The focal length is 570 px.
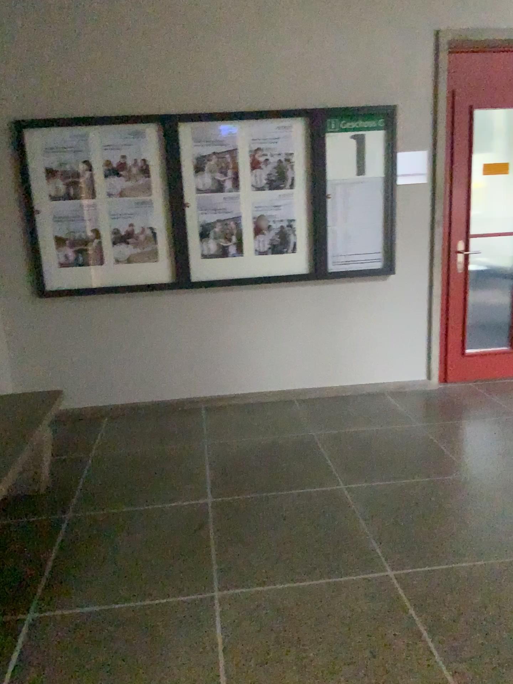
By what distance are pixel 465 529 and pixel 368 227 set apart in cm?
223

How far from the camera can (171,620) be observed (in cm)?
199

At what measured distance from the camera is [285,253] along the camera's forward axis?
13.0ft

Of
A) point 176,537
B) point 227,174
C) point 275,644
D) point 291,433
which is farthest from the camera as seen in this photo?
point 227,174

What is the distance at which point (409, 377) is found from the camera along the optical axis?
427 centimetres

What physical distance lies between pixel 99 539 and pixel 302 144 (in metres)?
2.74

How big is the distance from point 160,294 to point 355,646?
8.74 ft

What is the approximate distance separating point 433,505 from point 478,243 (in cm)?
224

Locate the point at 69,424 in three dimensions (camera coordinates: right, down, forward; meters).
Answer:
(-1.23, 0.60, 3.75)

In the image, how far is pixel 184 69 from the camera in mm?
3633

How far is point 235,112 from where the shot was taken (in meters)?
3.73

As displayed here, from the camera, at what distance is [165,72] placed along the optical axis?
11.9ft

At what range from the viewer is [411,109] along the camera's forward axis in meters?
3.84

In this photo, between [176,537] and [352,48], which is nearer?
[176,537]

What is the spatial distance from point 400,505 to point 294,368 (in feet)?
5.44

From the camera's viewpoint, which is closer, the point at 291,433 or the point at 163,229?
the point at 291,433

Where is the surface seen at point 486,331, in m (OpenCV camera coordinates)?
(1.75, -0.02, 4.30)

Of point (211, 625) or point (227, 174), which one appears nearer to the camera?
point (211, 625)

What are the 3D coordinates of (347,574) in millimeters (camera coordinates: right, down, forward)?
(354, 922, 2182)

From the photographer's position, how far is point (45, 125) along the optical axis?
11.9 ft

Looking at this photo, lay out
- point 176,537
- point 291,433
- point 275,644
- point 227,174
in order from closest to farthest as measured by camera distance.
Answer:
point 275,644
point 176,537
point 291,433
point 227,174

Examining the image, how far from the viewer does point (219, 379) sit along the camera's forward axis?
4.13m

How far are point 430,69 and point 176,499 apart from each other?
10.4ft
